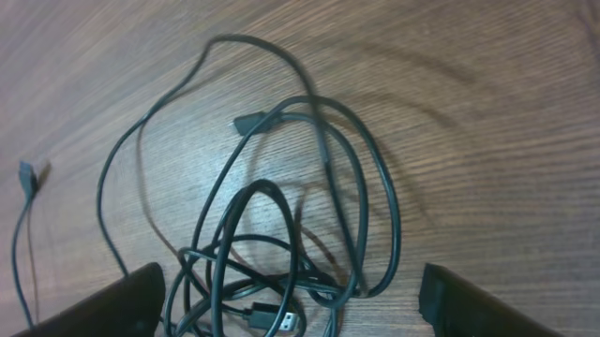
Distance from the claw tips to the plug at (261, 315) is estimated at 10.7 cm.
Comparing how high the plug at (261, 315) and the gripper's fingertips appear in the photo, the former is lower.
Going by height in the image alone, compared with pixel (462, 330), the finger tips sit higher.
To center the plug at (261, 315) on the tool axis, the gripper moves 2.2 cm to the left and 8.7 cm down.
